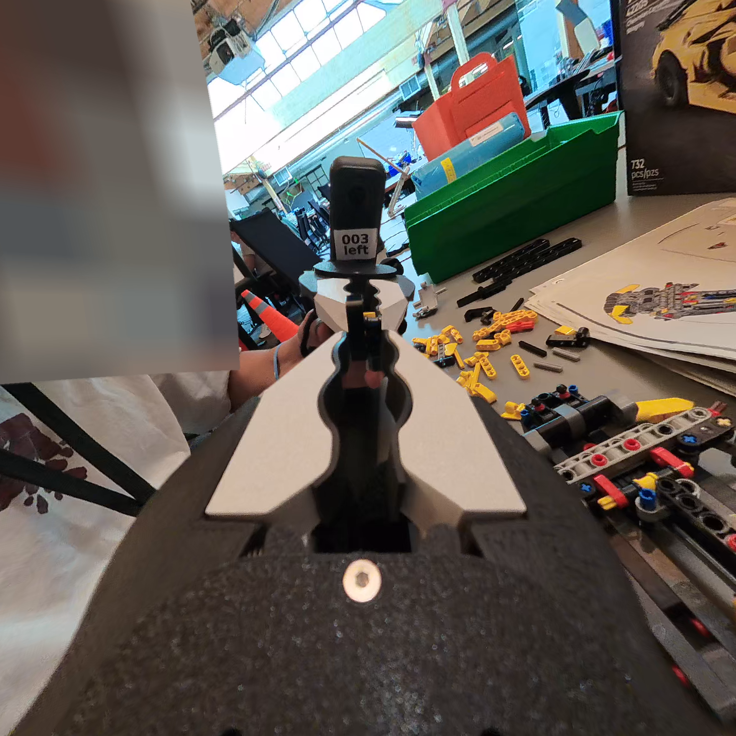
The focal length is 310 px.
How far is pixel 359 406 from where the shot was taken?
30.7 centimetres

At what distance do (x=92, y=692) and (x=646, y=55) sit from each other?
0.57 m

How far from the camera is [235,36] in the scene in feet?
11.28

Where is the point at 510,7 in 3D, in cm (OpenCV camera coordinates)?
(214.8, -542.9, 464.5)

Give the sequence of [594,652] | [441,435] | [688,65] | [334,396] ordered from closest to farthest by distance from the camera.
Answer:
[594,652] < [441,435] < [334,396] < [688,65]

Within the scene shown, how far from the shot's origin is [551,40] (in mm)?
4047

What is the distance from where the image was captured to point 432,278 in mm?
502

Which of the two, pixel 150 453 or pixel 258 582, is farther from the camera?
pixel 150 453

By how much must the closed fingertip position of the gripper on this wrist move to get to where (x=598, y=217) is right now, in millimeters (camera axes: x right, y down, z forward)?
(311, -187, 263)

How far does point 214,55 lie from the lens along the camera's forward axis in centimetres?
350.6

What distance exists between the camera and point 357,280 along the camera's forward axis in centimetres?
25.5

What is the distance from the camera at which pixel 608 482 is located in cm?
13.8

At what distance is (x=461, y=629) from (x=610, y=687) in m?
0.02

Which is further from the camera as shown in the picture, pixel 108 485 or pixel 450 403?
pixel 108 485

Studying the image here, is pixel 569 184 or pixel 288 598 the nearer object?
pixel 288 598

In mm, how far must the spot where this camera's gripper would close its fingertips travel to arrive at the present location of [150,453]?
281

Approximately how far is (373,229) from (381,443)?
191mm

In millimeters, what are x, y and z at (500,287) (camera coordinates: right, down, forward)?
(165, -100, 384)

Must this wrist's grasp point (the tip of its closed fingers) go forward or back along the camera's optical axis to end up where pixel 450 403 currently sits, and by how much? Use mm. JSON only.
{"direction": "back", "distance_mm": 60}

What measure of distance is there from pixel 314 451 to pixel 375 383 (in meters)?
0.15

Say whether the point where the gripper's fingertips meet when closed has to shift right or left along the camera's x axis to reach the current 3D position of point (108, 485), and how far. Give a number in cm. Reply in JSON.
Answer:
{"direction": "left", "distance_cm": 21.8}

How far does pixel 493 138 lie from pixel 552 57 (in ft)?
16.38

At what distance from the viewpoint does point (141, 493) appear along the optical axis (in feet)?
0.85

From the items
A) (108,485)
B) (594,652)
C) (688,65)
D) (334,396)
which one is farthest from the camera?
(688,65)

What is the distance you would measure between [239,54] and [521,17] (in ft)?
13.46

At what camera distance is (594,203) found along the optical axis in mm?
428

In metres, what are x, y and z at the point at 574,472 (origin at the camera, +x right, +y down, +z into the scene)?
(0.099, 0.050, 0.148)
